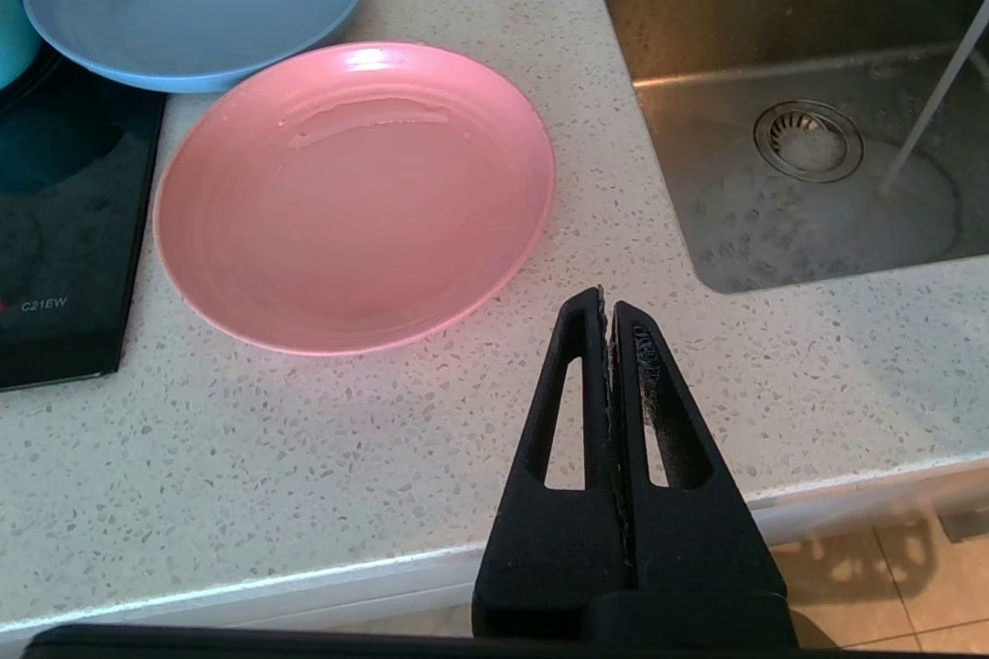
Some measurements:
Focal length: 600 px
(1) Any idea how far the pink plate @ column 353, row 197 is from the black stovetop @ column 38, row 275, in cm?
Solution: 16.5 centimetres.
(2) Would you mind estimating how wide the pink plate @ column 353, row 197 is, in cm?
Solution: 20.1 centimetres.
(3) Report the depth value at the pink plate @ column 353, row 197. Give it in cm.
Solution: 33.9 centimetres.
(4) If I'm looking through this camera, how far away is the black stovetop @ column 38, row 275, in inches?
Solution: 12.0 inches.
